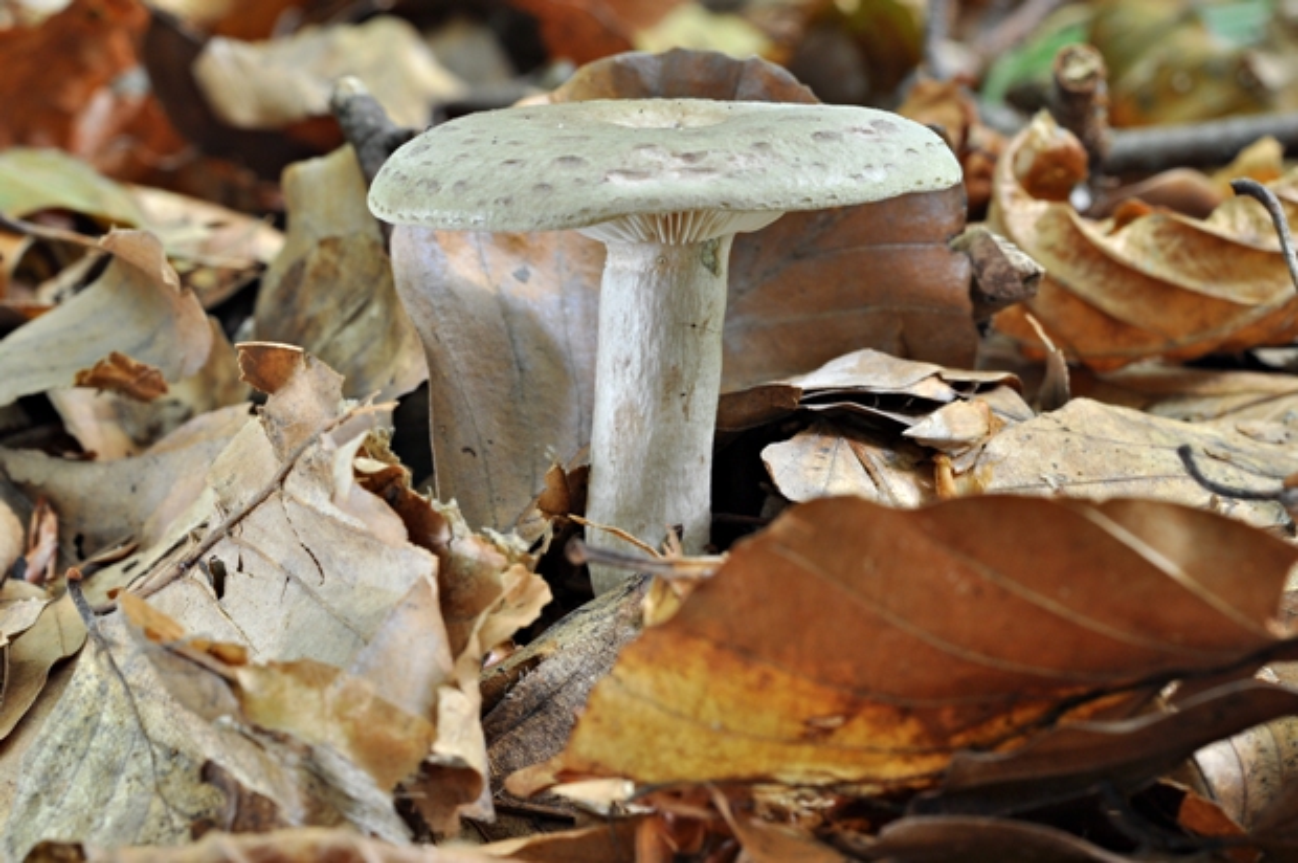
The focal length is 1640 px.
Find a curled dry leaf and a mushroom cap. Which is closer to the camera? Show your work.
Curled dry leaf: pixel (564, 298), depth ≈ 21.6 cm
Mushroom cap: pixel (654, 162), depth ≈ 15.8 cm
Comparison: 15.8 < 21.6
Closer to the camera: mushroom cap
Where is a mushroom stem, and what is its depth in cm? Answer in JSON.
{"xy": [654, 394], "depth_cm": 18.8}
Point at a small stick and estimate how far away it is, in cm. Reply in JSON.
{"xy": [243, 510], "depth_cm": 17.3}
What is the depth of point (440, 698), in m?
0.149
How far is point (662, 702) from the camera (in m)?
0.142
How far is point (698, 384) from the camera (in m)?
0.189
